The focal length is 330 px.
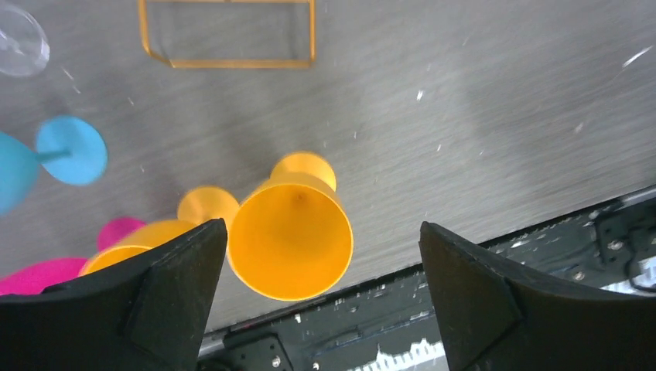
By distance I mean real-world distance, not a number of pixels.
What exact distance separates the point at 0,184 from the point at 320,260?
0.793 ft

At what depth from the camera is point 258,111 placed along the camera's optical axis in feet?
1.173

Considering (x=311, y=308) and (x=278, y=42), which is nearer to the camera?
(x=278, y=42)

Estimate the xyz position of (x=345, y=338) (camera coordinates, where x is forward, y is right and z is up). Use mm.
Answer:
(428, 22, -195)

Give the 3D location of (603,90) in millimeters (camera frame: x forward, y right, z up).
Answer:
(363, 303, 106)

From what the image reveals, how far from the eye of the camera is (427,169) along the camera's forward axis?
1.243 feet

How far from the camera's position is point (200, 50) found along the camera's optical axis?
0.341 metres

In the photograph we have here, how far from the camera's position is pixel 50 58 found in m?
0.338

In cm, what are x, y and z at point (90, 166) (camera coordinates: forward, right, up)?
(36.4, -26.2, 2.2)

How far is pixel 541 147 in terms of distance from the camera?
37.7cm

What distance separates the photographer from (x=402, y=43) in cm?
34.5

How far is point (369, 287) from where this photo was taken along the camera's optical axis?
41.5cm

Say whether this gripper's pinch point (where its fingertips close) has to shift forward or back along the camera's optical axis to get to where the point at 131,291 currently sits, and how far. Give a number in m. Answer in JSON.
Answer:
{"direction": "back", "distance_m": 0.071}

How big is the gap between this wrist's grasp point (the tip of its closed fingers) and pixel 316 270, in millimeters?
103

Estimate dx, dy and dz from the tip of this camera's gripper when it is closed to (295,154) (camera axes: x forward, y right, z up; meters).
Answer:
(0.220, -0.032, 0.054)

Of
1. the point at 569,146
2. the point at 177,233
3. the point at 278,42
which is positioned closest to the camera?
the point at 177,233

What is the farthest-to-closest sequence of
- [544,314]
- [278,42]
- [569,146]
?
[569,146] → [278,42] → [544,314]

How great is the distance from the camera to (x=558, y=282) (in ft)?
0.264

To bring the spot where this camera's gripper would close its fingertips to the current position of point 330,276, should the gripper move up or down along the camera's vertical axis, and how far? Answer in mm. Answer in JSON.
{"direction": "down", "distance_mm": 44}

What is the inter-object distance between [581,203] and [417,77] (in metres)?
0.252

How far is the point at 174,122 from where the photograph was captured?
35.7 cm

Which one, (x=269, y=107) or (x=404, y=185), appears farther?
(x=404, y=185)

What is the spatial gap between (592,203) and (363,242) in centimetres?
27.7

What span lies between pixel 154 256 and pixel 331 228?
0.165 metres

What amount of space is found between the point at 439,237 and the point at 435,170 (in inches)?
10.63

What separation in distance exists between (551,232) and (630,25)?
23.6 cm

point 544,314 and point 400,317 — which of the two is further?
point 400,317
